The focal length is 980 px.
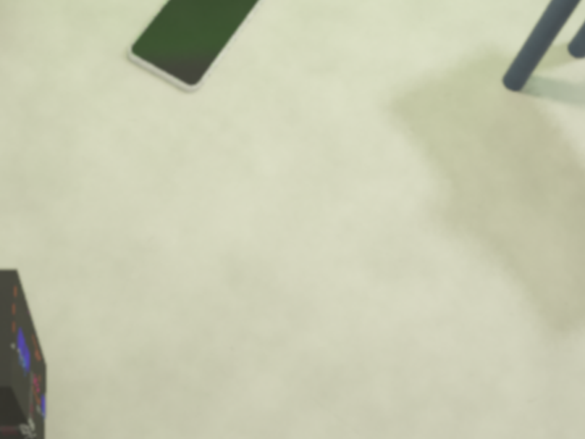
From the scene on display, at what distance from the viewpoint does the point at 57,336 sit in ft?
2.480

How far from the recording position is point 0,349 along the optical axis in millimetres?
539

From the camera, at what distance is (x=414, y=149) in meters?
0.869

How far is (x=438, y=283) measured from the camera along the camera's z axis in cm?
81.9

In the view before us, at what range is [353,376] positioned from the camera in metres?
0.776

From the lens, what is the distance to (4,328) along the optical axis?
54.4 centimetres

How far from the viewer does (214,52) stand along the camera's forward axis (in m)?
0.871
